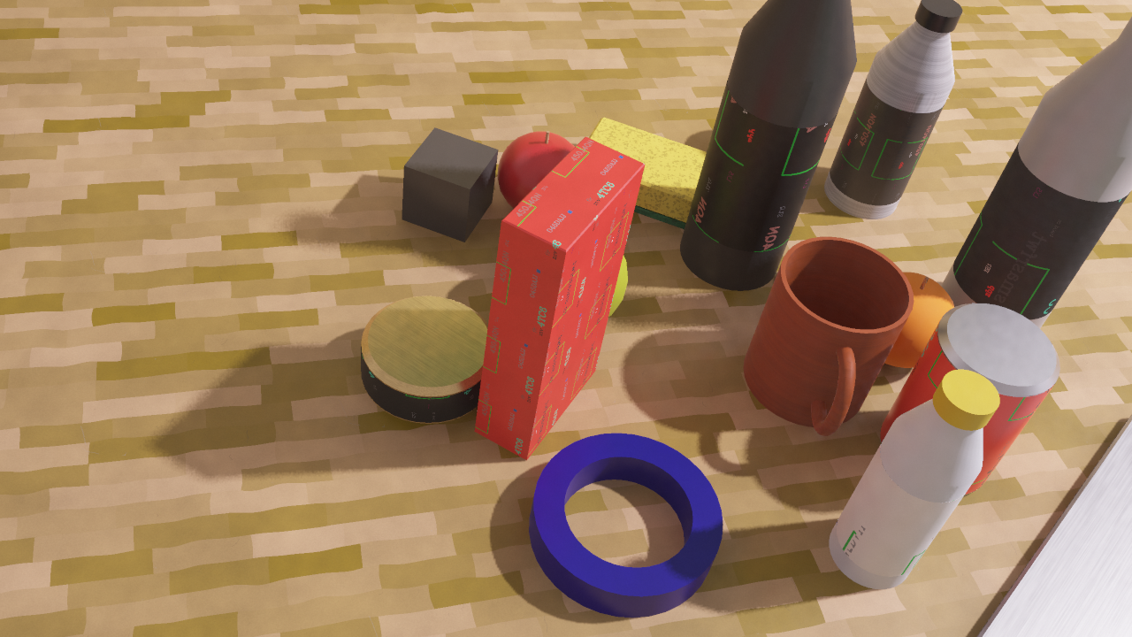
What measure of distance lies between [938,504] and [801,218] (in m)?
0.345

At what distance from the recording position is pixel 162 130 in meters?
0.857

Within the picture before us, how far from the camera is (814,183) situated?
925 mm

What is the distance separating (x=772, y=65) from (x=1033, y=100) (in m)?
0.490

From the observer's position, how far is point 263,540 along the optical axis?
0.629m

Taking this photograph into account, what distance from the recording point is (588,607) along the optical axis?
0.627 meters

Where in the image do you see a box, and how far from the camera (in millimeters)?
(554,293), 585 millimeters

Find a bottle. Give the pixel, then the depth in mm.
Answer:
[914, 482], 591 mm

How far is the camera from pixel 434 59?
0.971 meters

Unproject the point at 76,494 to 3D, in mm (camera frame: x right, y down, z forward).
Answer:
(-278, 100, 632)

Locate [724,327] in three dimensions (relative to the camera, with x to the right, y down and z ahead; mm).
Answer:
(113, 7, 795)

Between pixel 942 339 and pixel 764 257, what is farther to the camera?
pixel 764 257

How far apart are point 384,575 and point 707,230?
1.109 feet

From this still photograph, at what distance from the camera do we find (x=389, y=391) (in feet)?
2.234

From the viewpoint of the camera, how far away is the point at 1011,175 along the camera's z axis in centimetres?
73.7

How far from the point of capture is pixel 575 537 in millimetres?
630

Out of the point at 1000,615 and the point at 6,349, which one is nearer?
the point at 1000,615

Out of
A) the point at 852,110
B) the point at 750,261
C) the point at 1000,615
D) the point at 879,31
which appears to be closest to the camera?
the point at 1000,615

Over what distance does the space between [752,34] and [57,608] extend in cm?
52.1
